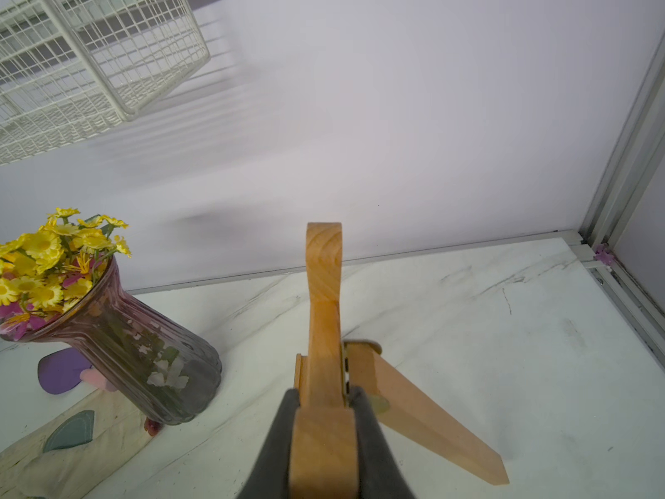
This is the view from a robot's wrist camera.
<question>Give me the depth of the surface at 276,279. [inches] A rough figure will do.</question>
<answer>about 19 inches</answer>
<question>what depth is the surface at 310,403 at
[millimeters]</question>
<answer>about 76 millimeters</answer>
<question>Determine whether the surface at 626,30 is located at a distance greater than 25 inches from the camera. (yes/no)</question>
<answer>no</answer>
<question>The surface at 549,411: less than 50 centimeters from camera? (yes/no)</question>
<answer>yes</answer>
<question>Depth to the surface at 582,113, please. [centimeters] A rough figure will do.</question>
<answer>about 33 centimeters</answer>
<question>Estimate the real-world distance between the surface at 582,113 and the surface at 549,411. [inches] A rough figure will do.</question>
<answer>about 12 inches</answer>
